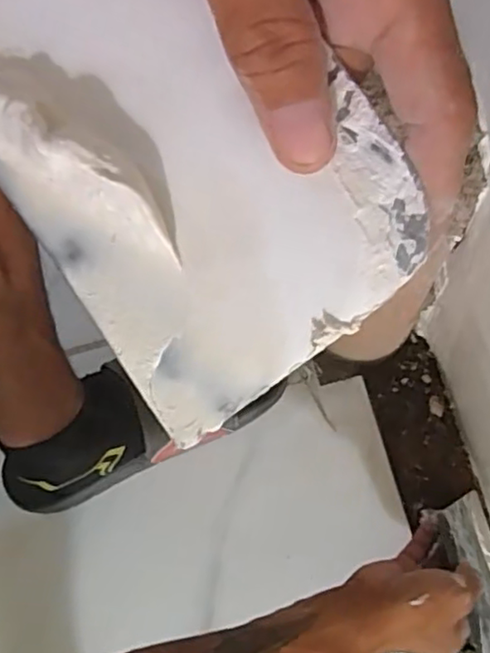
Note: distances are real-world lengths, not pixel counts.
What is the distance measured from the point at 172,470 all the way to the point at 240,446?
2.60 inches

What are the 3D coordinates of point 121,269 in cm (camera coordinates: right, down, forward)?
(-3.3, -1.5, 18.1)

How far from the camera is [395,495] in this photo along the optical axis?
547 millimetres

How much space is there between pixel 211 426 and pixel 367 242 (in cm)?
6.6

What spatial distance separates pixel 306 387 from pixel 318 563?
160mm

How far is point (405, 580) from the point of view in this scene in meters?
0.423

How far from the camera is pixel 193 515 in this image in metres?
0.578

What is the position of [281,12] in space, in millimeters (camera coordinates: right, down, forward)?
(9, -71, 148)

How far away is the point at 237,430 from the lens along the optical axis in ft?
1.951

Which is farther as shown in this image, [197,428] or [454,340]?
[454,340]

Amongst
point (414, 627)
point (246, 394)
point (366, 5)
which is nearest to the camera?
point (366, 5)

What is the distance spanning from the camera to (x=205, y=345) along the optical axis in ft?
0.578

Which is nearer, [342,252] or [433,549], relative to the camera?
[342,252]

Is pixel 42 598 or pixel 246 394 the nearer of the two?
pixel 246 394

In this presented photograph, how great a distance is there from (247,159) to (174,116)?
0.023 meters

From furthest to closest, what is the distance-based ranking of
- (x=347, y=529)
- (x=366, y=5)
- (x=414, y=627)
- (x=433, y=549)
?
(x=347, y=529) → (x=433, y=549) → (x=414, y=627) → (x=366, y=5)

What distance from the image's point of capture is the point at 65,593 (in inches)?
22.08

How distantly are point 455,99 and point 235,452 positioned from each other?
1.555 feet

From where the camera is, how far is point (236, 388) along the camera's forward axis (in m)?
0.175

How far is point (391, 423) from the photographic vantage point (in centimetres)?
58.9

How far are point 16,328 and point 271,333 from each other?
275mm

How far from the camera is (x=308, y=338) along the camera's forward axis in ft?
0.552

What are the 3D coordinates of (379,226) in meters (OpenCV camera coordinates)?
(0.036, -0.026, 0.165)
